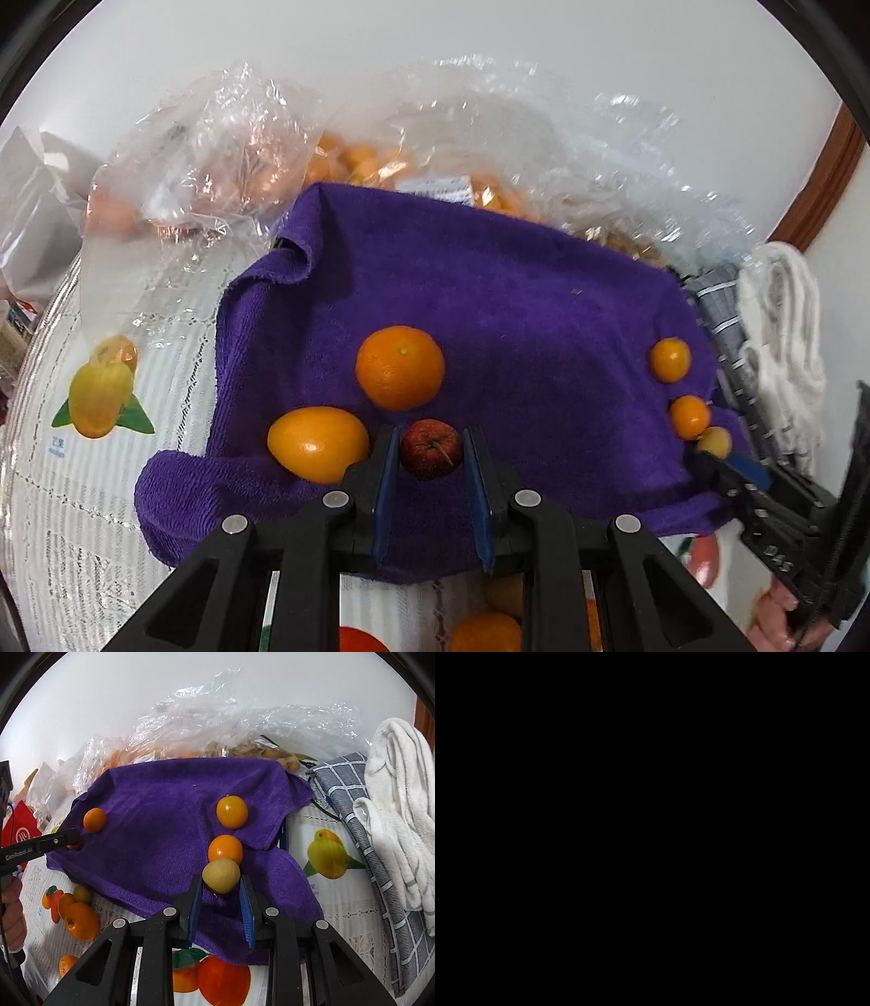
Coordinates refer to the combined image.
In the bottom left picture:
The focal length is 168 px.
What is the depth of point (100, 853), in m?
0.179
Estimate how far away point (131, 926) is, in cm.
6.6
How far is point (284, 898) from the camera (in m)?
0.102
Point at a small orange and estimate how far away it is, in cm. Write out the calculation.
Pixel: (225, 849)
Edge pixels: (209, 847), (242, 851)
Size in the image = sqrt((242 - 209)^2 + (851 - 847)^2) = 33 px
True size ≈ 2.8 cm
Distance = focal length * true size / size in the image = 168 * 2.8 / 33 = 14.3 cm
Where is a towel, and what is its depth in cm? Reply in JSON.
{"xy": [163, 821], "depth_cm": 19.9}
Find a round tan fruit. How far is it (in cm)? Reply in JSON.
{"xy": [220, 875], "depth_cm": 11.0}
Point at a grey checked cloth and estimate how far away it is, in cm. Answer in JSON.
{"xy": [341, 777], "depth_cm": 17.0}
